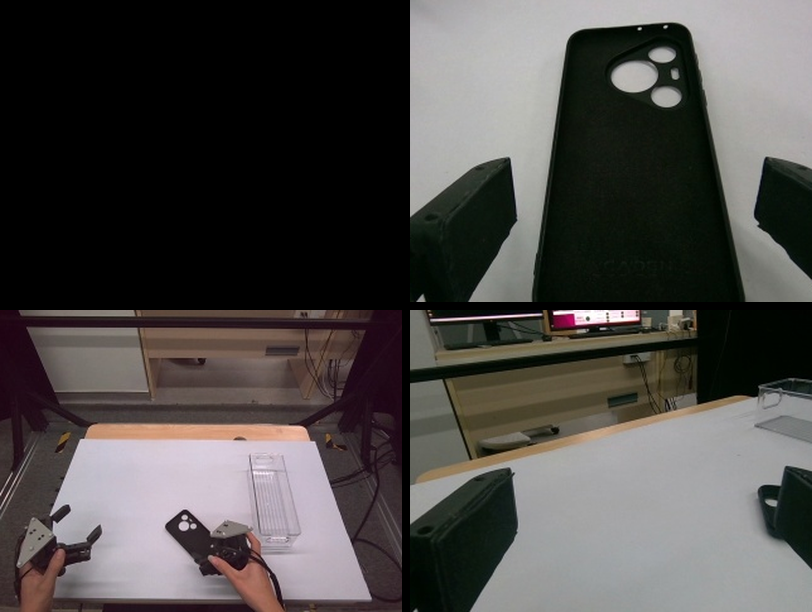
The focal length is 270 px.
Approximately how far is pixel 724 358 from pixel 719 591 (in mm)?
1510

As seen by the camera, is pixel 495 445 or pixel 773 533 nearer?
pixel 773 533

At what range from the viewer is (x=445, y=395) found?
1242 mm

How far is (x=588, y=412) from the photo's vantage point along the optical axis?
1.63 meters

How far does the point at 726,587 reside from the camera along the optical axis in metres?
0.21

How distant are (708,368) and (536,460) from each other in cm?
136.4

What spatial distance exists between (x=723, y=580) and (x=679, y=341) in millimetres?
1354

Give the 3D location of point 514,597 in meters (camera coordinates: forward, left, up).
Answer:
(0.215, 0.076, -0.107)

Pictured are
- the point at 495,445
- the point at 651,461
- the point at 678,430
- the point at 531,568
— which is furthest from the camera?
the point at 495,445

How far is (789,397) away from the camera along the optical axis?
42.7 centimetres

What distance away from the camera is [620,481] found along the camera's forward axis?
36.1 centimetres

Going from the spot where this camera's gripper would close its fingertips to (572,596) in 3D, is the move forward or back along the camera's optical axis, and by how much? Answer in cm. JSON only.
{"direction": "forward", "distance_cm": 9.9}

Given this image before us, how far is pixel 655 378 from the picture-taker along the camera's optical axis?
1.73 m

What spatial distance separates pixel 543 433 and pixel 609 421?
60.2cm

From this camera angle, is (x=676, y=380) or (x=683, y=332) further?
(x=676, y=380)

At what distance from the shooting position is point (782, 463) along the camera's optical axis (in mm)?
369

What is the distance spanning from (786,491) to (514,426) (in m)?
1.51

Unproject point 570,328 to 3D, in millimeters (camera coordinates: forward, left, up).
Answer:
(1742, 260, 847)

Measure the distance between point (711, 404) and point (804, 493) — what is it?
68.1 centimetres

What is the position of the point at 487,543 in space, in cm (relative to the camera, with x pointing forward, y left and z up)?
(7.5, 3.4, -2.2)

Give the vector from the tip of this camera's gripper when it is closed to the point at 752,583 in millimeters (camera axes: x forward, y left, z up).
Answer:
(94, -97, -87)

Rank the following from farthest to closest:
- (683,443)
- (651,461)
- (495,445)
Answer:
(495,445)
(683,443)
(651,461)

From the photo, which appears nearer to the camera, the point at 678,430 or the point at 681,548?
the point at 681,548

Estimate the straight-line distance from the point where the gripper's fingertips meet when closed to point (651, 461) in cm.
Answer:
29.6

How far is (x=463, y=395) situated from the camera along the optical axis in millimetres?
1294

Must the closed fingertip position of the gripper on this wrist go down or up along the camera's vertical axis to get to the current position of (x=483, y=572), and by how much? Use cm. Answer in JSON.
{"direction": "down", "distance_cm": 2.2}

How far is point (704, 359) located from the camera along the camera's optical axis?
1.50m
